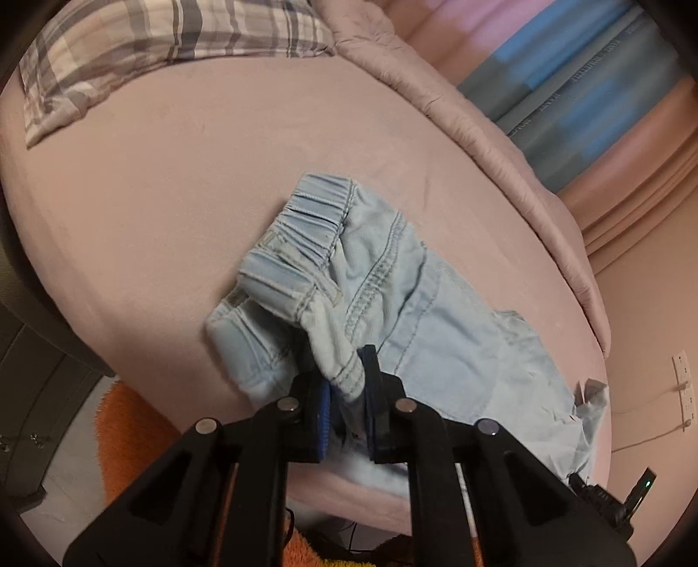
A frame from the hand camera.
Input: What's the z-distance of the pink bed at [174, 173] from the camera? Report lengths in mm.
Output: 147 mm
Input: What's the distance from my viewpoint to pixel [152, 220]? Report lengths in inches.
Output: 5.0 in
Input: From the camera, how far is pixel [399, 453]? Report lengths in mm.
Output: 63 mm
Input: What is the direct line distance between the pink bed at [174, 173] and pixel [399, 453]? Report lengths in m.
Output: 0.201 m
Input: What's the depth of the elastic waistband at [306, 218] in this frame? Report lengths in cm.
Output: 12.6 cm
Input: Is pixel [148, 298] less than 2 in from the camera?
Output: no
